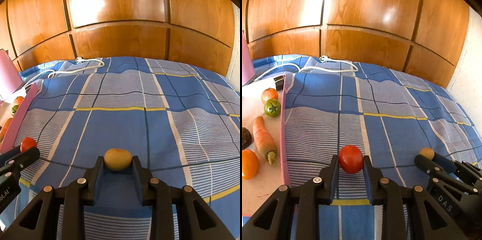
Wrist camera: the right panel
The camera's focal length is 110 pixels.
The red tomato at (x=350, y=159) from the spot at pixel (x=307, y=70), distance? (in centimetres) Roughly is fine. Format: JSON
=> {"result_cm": 28}
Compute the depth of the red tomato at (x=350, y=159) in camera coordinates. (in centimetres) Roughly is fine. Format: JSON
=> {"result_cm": 10}
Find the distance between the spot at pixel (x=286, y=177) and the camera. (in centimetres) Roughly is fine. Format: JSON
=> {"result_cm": 9}
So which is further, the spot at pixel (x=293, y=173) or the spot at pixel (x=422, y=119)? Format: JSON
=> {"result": "spot at pixel (x=422, y=119)"}
